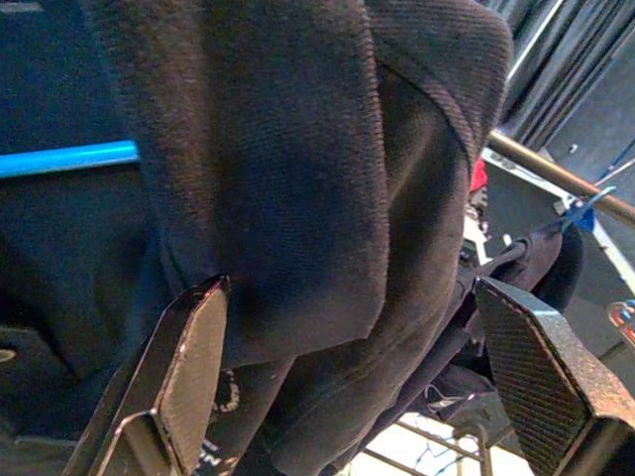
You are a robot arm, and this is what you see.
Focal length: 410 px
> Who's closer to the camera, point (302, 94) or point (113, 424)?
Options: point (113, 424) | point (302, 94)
point (113, 424)
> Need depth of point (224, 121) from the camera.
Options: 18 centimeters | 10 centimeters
10 centimeters
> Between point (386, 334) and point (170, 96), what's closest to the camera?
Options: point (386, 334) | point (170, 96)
point (170, 96)
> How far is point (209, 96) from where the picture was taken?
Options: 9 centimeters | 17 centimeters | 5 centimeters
9 centimeters
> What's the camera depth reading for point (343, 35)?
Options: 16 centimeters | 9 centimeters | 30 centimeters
9 centimeters
